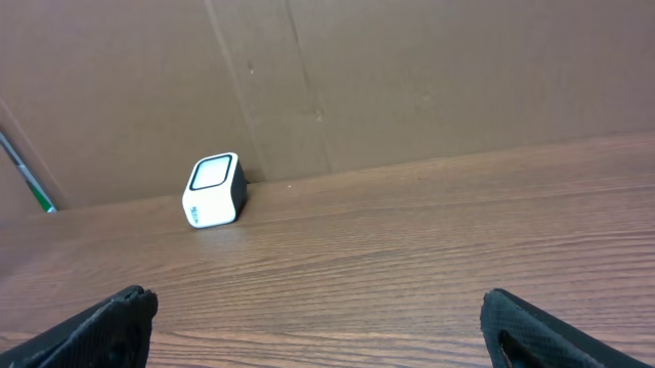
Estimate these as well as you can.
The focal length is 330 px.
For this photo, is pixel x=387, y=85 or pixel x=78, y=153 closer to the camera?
It looks like pixel x=387, y=85 is nearer.
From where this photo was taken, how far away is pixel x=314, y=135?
It's about 639 mm away.
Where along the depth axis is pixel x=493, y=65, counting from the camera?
Roughly 515 mm.
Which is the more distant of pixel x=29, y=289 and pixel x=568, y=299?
Pixel x=29, y=289 is deeper.
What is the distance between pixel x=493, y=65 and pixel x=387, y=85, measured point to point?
It comes to 166 mm.
